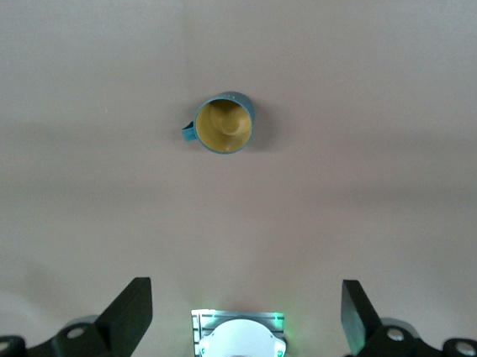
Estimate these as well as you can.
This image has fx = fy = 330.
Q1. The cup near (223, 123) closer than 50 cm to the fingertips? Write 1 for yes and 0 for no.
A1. 1

